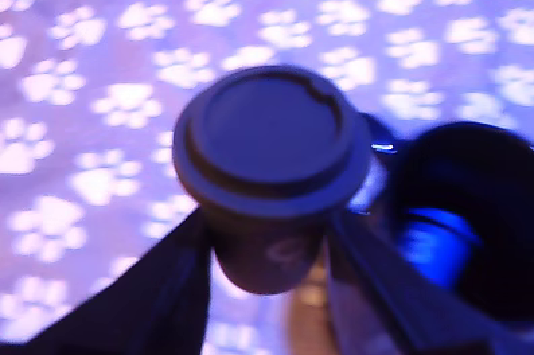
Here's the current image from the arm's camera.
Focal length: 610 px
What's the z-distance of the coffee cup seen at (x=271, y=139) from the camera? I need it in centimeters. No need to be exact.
11 centimeters from the camera.
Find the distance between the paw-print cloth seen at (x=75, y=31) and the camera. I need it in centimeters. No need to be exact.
37 centimeters, roughly.
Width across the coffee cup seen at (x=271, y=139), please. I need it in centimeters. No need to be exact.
Close to 3 centimeters.
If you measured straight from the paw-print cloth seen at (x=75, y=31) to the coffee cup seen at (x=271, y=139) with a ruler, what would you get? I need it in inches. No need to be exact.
Close to 11 inches.
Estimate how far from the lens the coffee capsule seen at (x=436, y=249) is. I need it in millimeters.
The depth is 271 millimeters.
